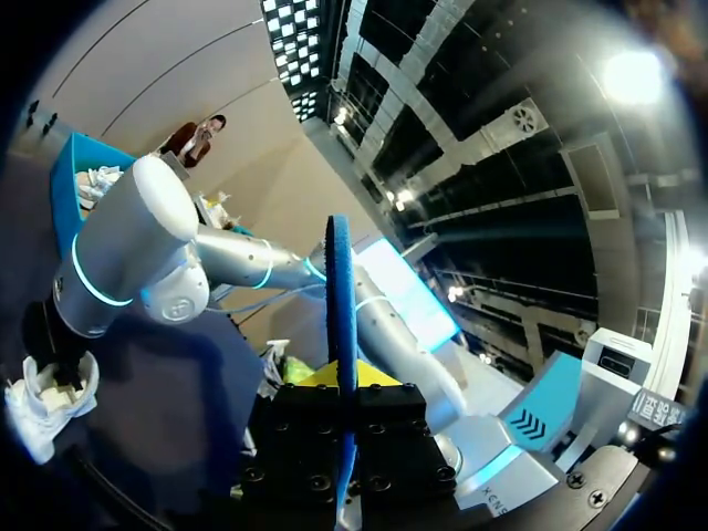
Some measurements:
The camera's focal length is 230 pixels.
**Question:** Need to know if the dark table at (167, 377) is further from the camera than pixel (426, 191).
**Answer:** No

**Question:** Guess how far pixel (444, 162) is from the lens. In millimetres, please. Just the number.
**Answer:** 4714

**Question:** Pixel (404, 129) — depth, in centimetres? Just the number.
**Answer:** 504.8

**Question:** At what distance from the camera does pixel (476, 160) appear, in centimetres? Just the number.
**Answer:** 390.4

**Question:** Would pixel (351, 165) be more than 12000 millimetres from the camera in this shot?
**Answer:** No

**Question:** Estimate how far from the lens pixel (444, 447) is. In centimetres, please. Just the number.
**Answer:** 32.3

